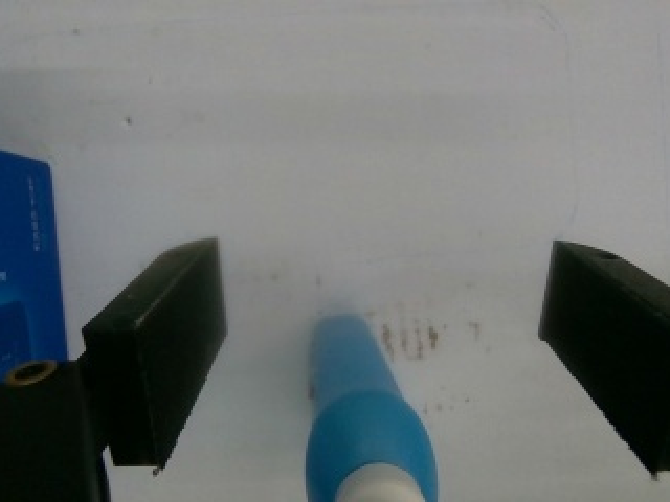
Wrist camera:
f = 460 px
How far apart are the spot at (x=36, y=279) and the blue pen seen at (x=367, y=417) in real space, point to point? 0.240 m
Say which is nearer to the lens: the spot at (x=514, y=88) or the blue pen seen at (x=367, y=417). the blue pen seen at (x=367, y=417)
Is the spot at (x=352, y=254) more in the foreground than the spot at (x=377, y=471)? no
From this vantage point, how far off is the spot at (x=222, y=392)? 0.332 m
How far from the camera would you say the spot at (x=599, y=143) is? 0.335 m
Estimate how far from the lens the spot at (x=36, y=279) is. 0.292 m
